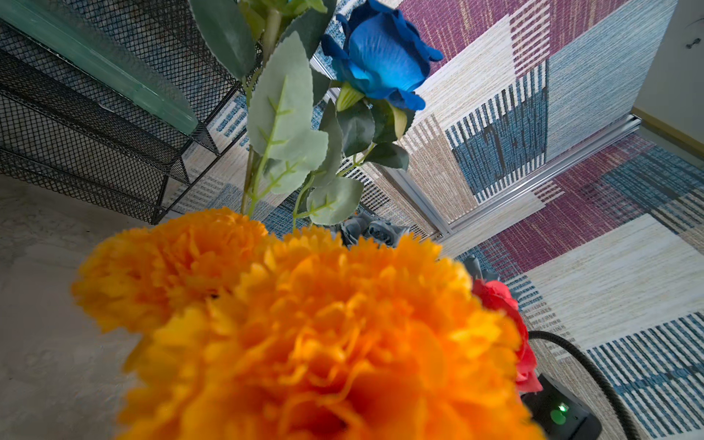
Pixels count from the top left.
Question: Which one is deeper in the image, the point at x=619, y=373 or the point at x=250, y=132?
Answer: The point at x=619, y=373.

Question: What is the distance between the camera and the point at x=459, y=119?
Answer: About 539 mm.

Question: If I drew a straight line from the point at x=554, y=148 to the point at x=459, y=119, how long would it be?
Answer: About 390 mm.

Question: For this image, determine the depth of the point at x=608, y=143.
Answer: About 705 mm.

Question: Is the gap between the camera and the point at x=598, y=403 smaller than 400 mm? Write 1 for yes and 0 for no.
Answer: 0

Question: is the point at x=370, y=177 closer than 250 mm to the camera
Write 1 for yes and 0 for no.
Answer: 0

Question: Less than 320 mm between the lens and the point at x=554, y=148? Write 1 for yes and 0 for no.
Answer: 0

